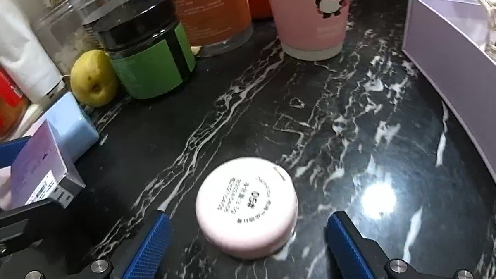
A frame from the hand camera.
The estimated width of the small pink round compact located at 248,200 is 4.8 cm.
